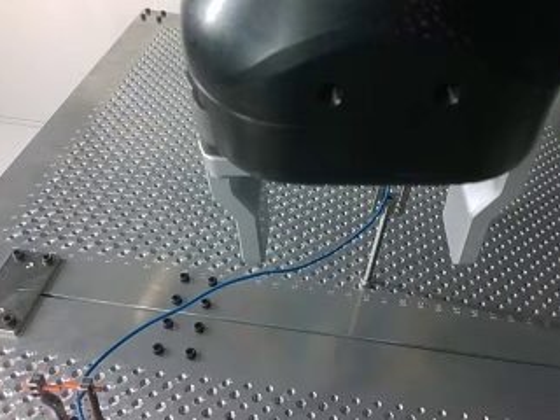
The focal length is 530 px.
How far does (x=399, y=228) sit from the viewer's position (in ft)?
2.167

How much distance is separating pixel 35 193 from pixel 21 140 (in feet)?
4.519

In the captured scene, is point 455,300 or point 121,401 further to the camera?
point 455,300

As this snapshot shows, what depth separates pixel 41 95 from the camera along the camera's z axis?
1.846 metres

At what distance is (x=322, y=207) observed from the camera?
26.77 inches

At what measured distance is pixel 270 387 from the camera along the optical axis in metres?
0.486

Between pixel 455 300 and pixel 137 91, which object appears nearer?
pixel 455 300

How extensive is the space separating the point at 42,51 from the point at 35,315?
4.711 feet

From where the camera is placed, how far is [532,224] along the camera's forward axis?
68.6 centimetres

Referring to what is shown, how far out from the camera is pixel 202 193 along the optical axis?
2.237ft

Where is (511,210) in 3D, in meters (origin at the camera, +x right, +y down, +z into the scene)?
(0.315, 0.001, 0.705)

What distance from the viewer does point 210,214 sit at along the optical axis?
2.147 ft

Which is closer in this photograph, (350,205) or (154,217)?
(154,217)

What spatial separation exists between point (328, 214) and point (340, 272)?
97 mm

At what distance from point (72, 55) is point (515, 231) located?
1502 millimetres

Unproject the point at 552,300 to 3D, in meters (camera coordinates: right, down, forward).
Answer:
(0.312, 0.103, 0.588)

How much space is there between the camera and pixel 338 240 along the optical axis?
0.636 meters
